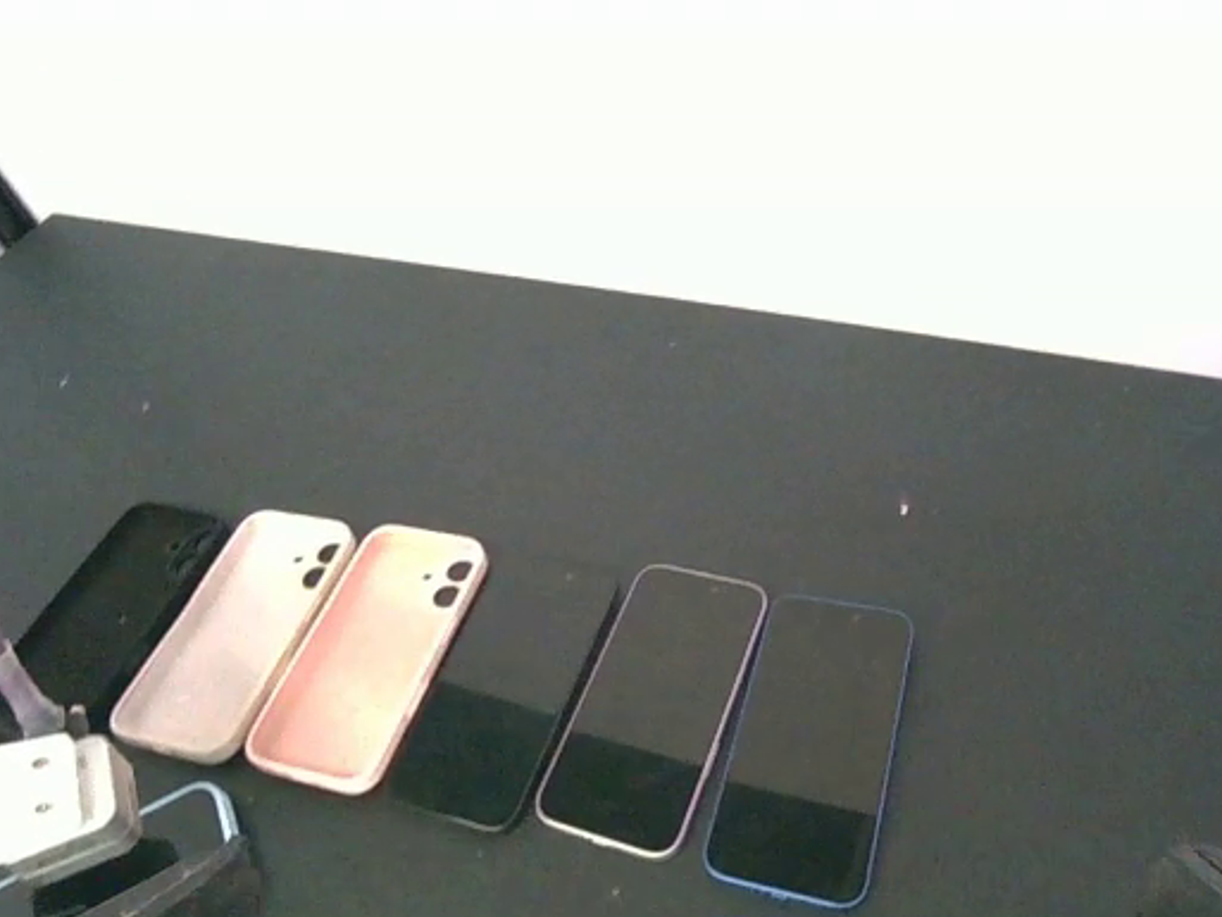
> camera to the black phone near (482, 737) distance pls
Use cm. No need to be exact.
about 45 cm
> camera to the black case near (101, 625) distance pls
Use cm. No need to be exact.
about 52 cm
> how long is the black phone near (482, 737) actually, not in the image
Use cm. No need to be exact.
about 15 cm
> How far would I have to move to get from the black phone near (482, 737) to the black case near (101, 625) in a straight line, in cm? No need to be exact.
about 25 cm
